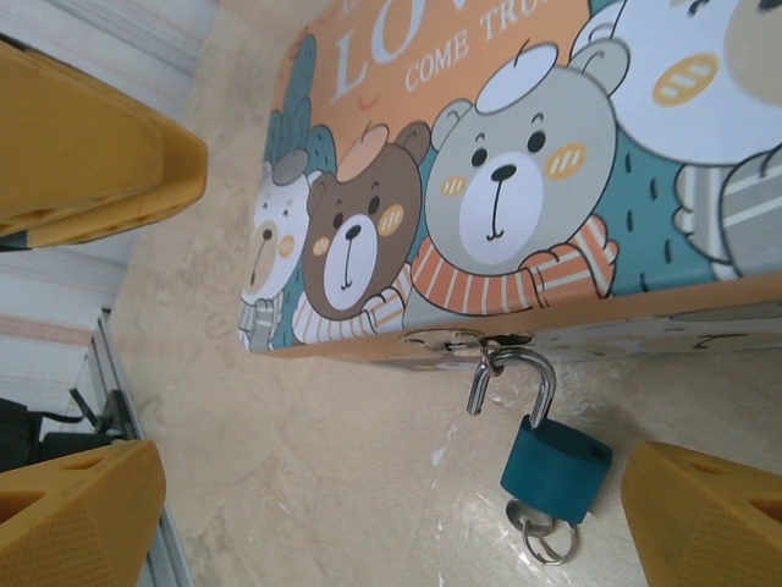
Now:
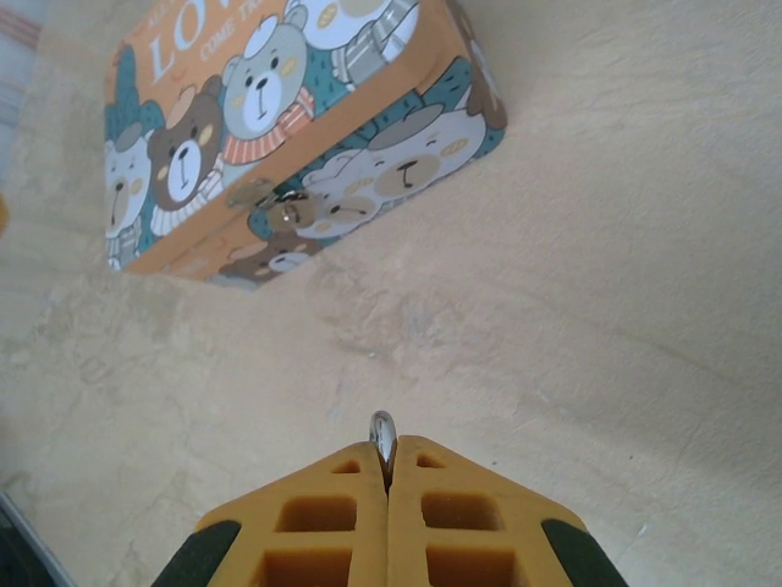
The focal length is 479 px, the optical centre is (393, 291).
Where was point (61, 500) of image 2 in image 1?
[174, 440]
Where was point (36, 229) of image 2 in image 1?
hidden
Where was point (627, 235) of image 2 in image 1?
out of view
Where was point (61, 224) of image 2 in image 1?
[212, 175]
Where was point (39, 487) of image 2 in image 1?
[161, 420]
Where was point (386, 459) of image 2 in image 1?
on the gripper
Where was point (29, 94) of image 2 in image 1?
[207, 46]
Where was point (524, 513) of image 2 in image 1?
on the gripper
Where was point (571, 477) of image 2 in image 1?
out of view
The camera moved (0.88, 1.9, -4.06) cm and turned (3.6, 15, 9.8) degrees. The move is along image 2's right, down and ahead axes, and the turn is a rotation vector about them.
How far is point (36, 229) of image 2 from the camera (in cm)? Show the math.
In image 1: hidden, so can't triangulate
Estimated depth: about 47.7 cm
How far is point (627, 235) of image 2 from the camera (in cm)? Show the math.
In image 1: out of view, so can't triangulate
Estimated depth: about 16.0 cm
